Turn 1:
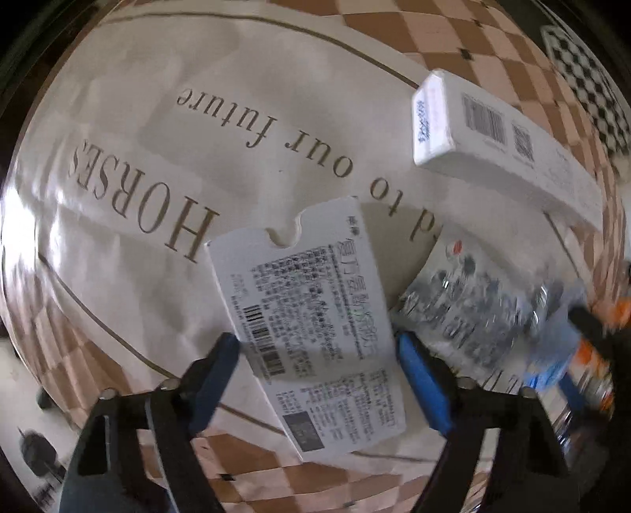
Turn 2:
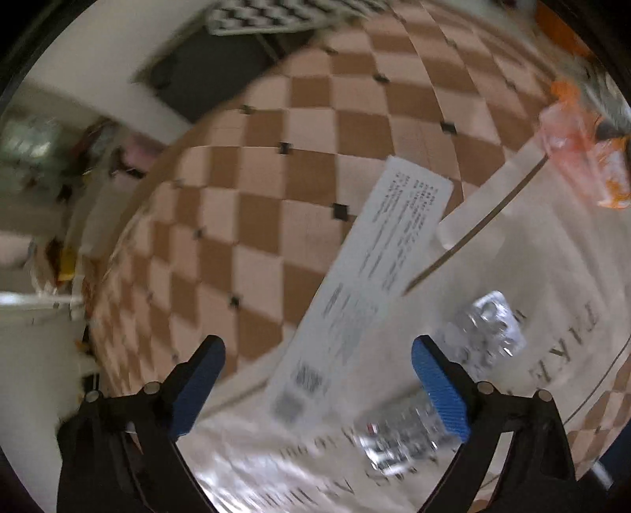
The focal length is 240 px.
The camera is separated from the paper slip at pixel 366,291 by 17.1 cm.
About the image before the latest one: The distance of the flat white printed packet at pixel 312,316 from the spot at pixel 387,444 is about 11.4 cm.
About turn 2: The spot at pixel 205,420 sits 20.8 cm from the camera.
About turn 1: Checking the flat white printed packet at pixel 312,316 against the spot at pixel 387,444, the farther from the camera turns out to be the spot at pixel 387,444.
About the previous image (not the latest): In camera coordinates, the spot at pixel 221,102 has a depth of 9.6 cm.
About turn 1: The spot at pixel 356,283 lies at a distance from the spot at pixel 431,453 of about 15.0 cm.
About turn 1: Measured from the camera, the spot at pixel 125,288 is 10.1 cm away.
